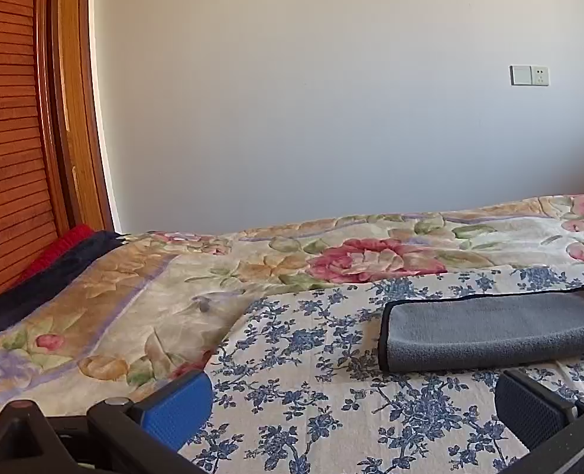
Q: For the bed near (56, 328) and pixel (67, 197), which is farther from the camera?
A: pixel (67, 197)
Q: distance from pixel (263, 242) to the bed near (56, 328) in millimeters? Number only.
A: 532
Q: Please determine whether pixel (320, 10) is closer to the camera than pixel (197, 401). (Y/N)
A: N
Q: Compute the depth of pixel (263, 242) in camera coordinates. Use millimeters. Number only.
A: 1030
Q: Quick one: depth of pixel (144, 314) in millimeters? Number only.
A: 684
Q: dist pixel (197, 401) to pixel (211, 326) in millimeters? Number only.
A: 529
